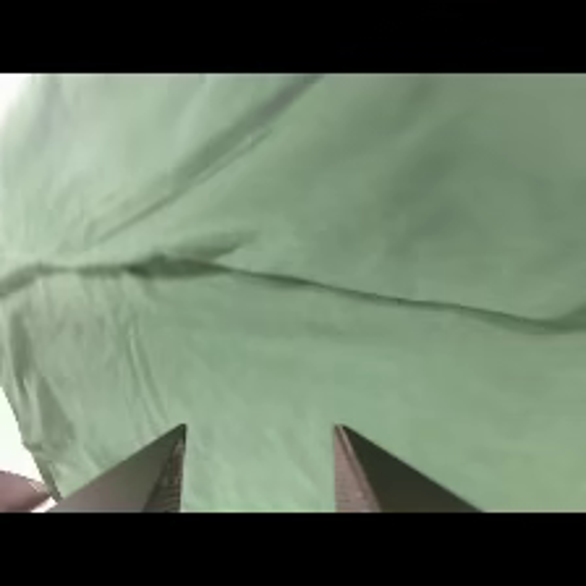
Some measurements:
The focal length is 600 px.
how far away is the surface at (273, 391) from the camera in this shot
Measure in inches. 13.6 inches
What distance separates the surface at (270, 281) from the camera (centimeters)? 32.1 centimeters
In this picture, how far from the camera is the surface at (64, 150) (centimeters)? 44.1 centimeters
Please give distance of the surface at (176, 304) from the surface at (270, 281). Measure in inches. 3.7 inches
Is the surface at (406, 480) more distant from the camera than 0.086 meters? yes
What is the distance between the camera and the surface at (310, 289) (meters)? 0.301 meters
